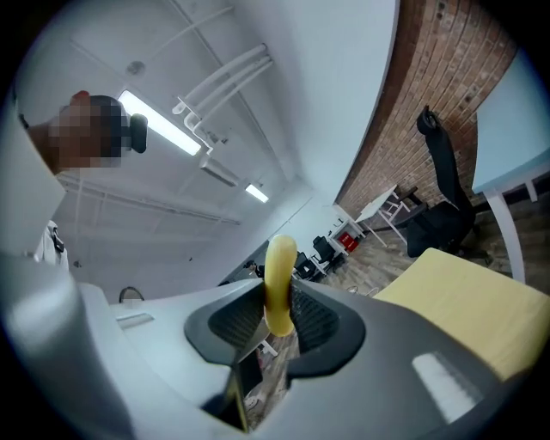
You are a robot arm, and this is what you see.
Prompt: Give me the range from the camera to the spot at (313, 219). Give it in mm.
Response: 4435 millimetres, roughly.

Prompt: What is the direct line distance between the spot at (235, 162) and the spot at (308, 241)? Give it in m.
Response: They're about 3.41 metres apart.

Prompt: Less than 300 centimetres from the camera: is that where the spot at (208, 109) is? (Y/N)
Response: Y.

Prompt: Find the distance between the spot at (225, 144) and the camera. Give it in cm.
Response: That's 167 centimetres.

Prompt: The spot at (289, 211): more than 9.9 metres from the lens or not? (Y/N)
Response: N.

